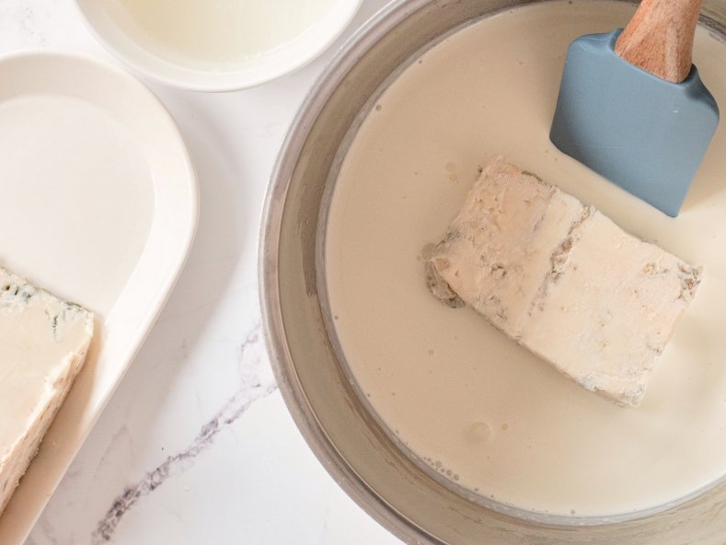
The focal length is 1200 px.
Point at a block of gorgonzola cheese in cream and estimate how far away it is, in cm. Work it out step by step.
Position in the image: (561, 280)
Opposite edges: (455, 216), (665, 344)
Apparent size = √((665 − 455)² + (344 − 216)²) = 246 px
Physical size ≈ 7.5 cm
Distance = focal length × physical size ÷ apparent size = 1200 × 7.5 ÷ 246 = 36.6 cm
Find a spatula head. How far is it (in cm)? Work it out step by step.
Position in the image: (633, 122)
Opposite edges: (567, 64), (695, 173)
Apparent size = √((695 − 567)² + (173 − 64)²) = 168 px
Physical size ≈ 5.0 cm
Distance = focal length × physical size ÷ apparent size = 1200 × 5.0 ÷ 168 = 35.7 cm
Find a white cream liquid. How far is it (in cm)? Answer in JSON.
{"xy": [502, 380], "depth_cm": 38.2}
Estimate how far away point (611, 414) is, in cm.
38.1
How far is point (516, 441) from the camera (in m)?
0.38
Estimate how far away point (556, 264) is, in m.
0.37
